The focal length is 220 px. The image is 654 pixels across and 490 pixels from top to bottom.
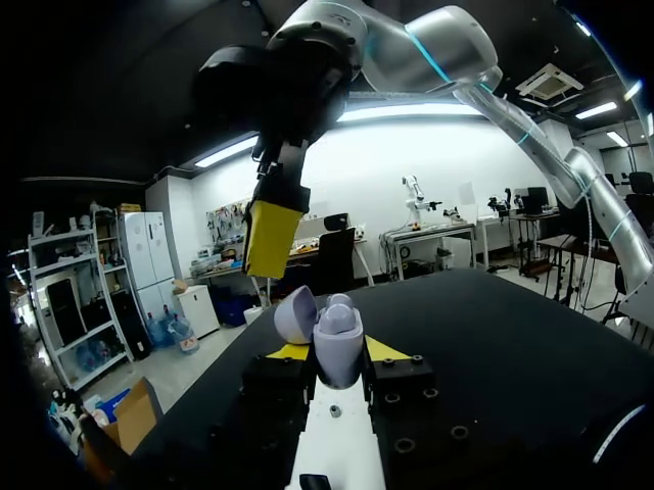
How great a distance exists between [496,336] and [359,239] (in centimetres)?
248.2

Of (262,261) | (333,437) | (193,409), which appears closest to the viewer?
(262,261)

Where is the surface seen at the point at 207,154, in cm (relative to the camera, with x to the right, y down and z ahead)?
(-213.1, -162.8, 266.3)

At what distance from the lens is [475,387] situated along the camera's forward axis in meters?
0.18

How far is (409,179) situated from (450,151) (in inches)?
38.73

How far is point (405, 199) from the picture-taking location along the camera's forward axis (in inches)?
114.47

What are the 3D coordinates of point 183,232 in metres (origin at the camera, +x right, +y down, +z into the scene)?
(-2.645, -0.413, 2.877)

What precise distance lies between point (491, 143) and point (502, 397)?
4072 mm

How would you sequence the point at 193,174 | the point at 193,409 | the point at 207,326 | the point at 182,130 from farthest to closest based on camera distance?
1. the point at 193,174
2. the point at 182,130
3. the point at 207,326
4. the point at 193,409

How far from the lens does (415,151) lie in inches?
111.21

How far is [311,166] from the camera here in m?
2.98

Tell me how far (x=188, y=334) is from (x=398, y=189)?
10.648 ft

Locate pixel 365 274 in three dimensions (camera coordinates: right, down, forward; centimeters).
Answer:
(34.3, 25.3, 316.2)

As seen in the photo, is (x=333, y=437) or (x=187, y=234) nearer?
(x=333, y=437)

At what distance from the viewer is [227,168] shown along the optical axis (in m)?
3.09

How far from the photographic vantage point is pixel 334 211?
3.01 meters

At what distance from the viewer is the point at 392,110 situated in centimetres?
245.5

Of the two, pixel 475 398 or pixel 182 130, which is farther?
pixel 182 130

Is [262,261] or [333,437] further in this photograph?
[333,437]

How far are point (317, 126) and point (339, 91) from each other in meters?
0.03

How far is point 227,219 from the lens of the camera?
123.95 inches

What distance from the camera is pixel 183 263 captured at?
108.97 inches

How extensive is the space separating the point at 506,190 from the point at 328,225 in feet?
8.23
